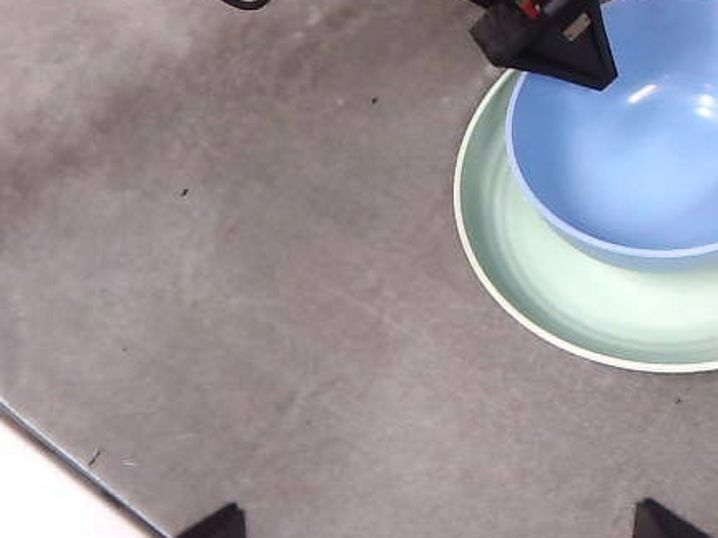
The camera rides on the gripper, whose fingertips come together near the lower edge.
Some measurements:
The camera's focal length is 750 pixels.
How far do I need to slide sideways to line up with the bowl located at (675, 117)?
Right 120 mm
How far does the hand need to go straight ahead to be even with the bowl located at (675, 117)?
294 mm
